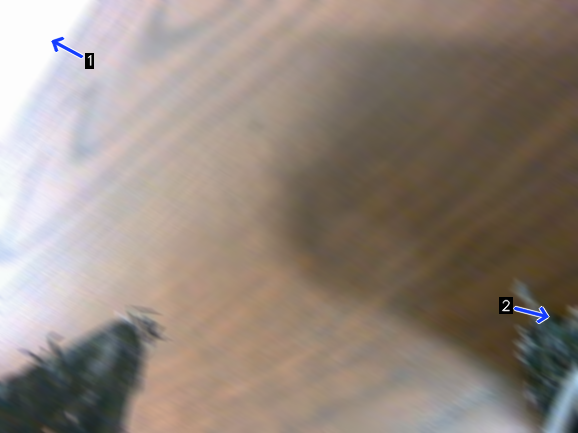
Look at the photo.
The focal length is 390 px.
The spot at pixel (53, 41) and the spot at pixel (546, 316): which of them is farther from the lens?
spot at pixel (53, 41)
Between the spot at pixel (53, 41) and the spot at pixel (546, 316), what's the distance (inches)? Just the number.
13.2
